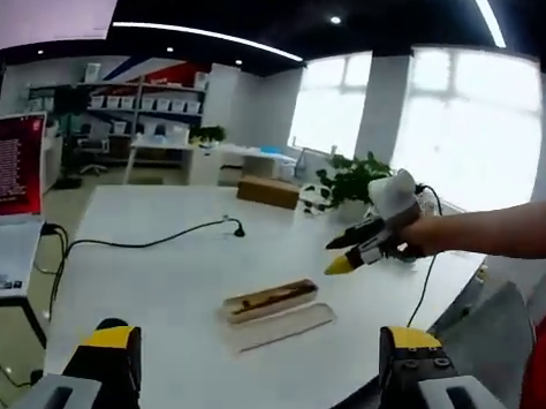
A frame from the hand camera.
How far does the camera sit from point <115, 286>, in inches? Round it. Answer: Close to 17 in.
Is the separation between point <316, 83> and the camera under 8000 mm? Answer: Yep.
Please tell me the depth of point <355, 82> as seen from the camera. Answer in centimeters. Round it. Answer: 332 cm, roughly.
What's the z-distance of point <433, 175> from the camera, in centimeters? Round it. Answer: It's about 227 cm away.
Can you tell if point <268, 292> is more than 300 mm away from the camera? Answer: Yep.
